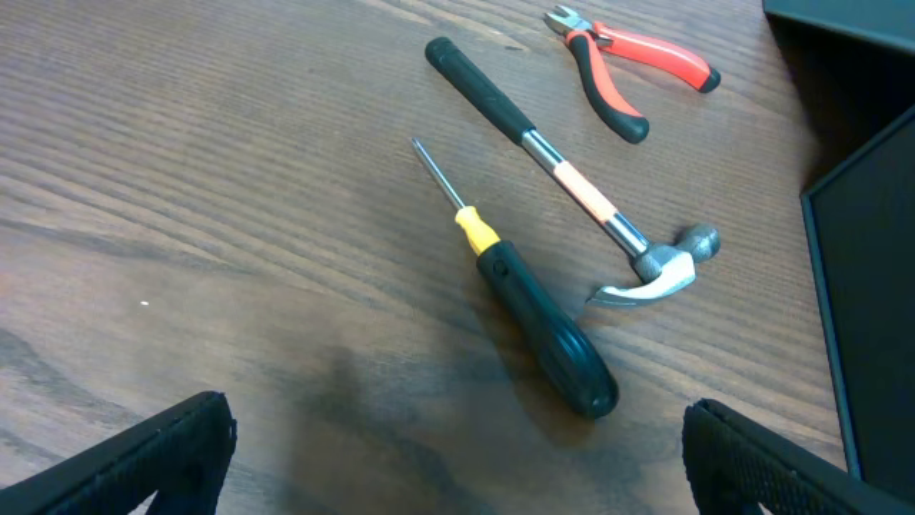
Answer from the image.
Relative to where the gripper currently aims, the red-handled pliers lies 7.5 centimeters right and 7.0 centimeters up.
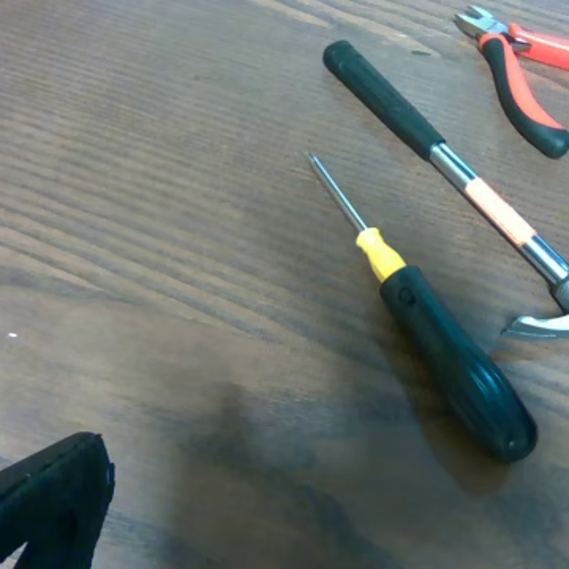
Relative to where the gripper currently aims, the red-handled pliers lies 7.5 centimeters right and 7.0 centimeters up.
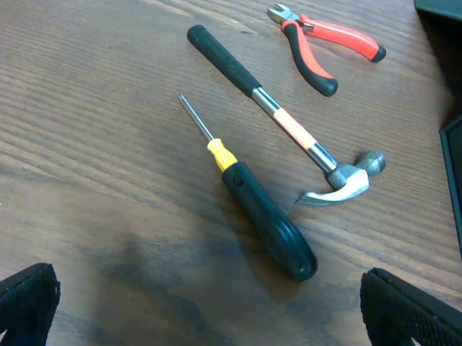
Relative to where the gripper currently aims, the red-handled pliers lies 7.5 centimeters right and 6.9 centimeters up.
